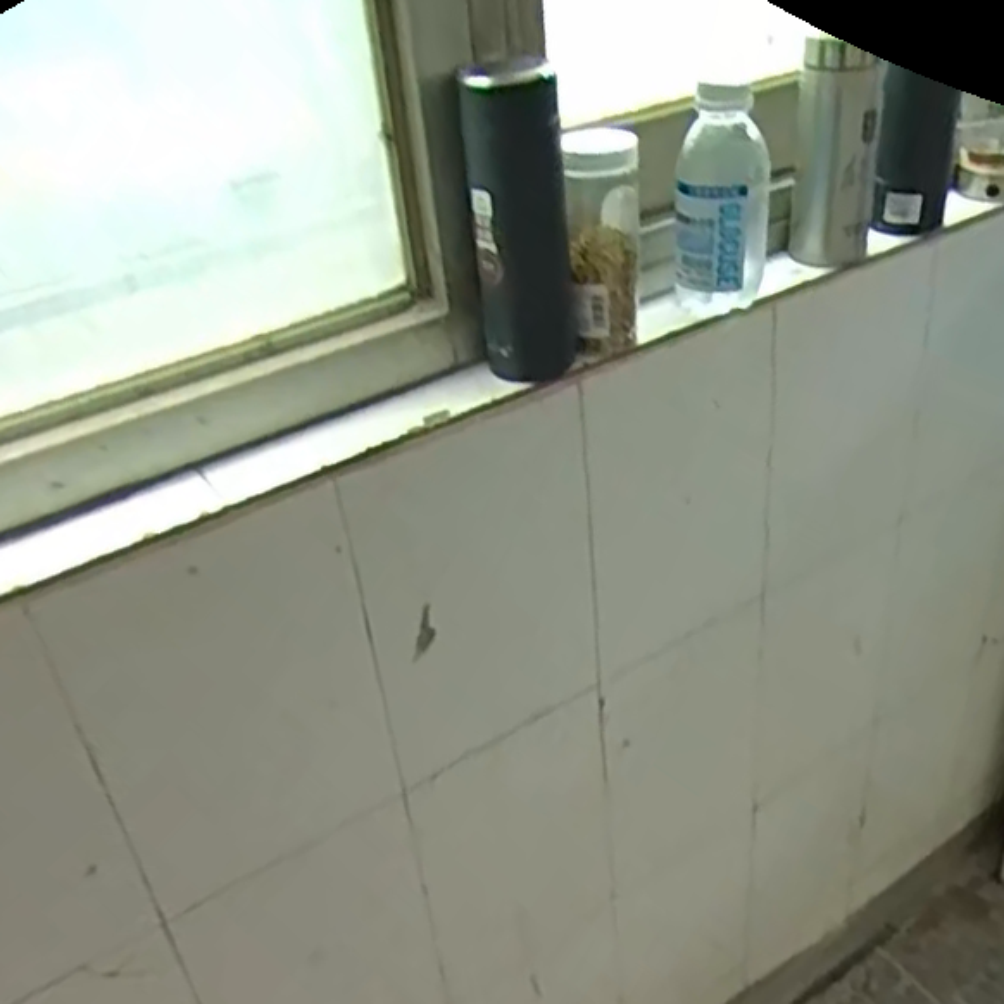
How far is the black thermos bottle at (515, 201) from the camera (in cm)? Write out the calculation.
Edge pixels: (505, 62), (530, 384)
True size: about 22.2 cm
Apparent size = sqrt((530 - 505)^2 + (384 - 62)^2) = 323 px
Focal length: about 1020 px
Depth = focal length * true size / apparent size = 1020 * 22.2 / 323 = 70.1 cm
